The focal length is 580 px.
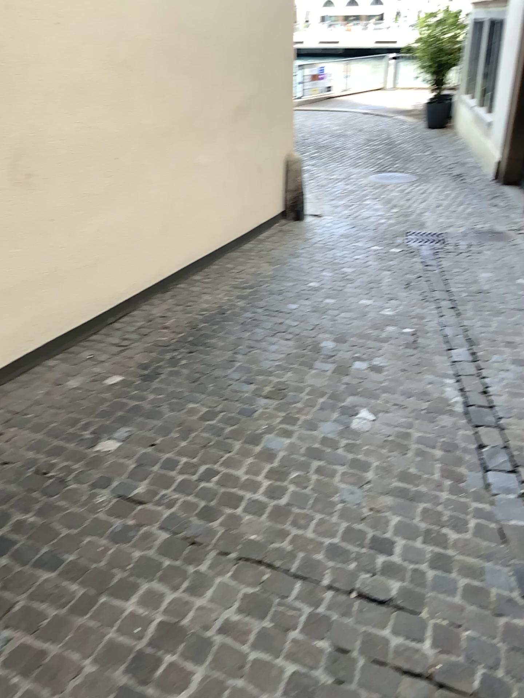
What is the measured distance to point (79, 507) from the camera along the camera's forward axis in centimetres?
218

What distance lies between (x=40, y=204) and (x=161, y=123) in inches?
51.3

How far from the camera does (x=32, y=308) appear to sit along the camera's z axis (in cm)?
314

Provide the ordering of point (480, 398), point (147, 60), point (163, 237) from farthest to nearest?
point (163, 237), point (147, 60), point (480, 398)

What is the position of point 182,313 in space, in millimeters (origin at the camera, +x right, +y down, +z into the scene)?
(-529, -189, 3939)

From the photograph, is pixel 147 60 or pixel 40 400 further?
pixel 147 60

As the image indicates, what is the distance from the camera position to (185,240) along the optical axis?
4598mm

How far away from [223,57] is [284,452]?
11.7 ft

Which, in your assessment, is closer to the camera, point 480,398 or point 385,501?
point 385,501

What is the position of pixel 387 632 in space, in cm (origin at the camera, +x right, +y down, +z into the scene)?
(37, 86, 171)

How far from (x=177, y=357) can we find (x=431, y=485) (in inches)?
63.5

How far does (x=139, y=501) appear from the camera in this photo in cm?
222

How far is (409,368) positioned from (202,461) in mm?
1443

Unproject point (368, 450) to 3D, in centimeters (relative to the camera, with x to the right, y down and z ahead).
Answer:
(48, 48, 257)

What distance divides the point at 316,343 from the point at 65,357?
1483 mm

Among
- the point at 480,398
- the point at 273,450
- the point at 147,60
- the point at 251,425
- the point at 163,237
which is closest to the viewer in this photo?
the point at 273,450

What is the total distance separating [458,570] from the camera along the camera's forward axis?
1939mm

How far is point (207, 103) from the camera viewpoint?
15.0 ft

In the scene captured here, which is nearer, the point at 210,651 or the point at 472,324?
the point at 210,651

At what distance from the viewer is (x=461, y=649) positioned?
1.66 meters

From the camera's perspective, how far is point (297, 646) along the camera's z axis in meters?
1.66

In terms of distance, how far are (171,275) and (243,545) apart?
2.94m

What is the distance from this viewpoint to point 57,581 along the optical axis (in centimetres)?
187
